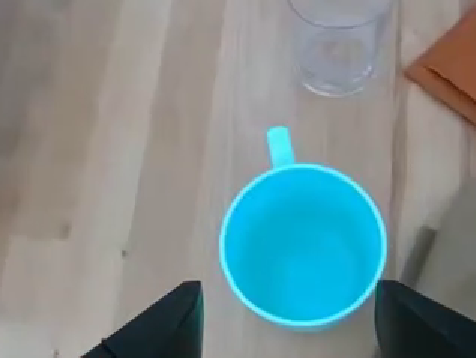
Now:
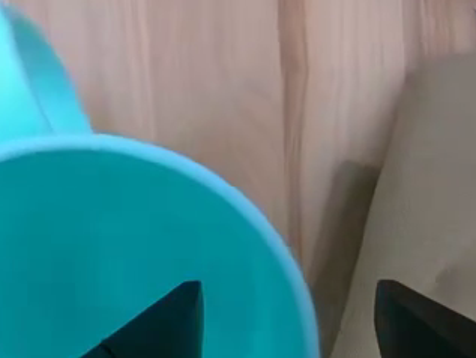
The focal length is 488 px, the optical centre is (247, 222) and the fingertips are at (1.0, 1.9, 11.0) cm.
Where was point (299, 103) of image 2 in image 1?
[399, 194]
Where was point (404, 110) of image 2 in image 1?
[455, 201]
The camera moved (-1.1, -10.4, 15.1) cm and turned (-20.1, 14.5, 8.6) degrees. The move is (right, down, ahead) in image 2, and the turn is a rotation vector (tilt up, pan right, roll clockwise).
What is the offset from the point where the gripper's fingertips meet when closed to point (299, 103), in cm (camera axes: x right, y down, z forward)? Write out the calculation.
In image 1: (399, 194)
Lens distortion: small
Without the rotation = (399, 194) rotated by (20.1, -14.5, -8.6) degrees = (258, 1)
Shift in y = 1 - 103 = -102 px
Pixels from centre = 1 - 222 = -221 px
Depth = (focal length * move down - pixels from centre * move ahead) / shift = (488 * (-10.4) - (-221) * 15.1) / (-102) = (-5075.2 - (-3337.1)) / (-102) = -1738.1 / (-102) = 17.0 cm
Right of the camera = (x - centre x) * depth / focal length = (299 - 247) * 17.0 / 488 = 1.8 cm
Down from the camera = (y - centre y) * depth / focal length = (103 - 222) * 17.0 / 488 = -4.1 cm
From the fingertips = (right, down, depth) - fingertips = (1.8, -4.1, 17.0) - (1.0, 1.9, 11.0) = (0.8, -6.0, 6.0) cm
Would closing now pinch that exact spot? no
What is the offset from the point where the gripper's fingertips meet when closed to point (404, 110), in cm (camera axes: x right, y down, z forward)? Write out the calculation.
In image 1: (455, 201)
Lens distortion: small
Without the rotation = (455, 201) rotated by (20.1, -14.5, -8.6) degrees = (313, 4)
Shift in y = 4 - 110 = -106 px
Pixels from centre = 4 - 222 = -218 px
Depth = (focal length * move down - pixels from centre * move ahead) / shift = (488 * (-10.4) - (-218) * 15.1) / (-106) = (-5075.2 - (-3291.8)) / (-106) = -1783.4 / (-106) = 16.8 cm
Right of the camera = (x - centre x) * depth / focal length = (404 - 247) * 16.8 / 488 = 5.4 cm
Down from the camera = (y - centre y) * depth / focal length = (110 - 222) * 16.8 / 488 = -3.9 cm
From the fingertips = (right, down, depth) - fingertips = (5.4, -3.9, 16.8) - (1.0, 1.9, 11.0) = (4.4, -5.8, 5.8) cm
Would closing now pinch that exact spot? no
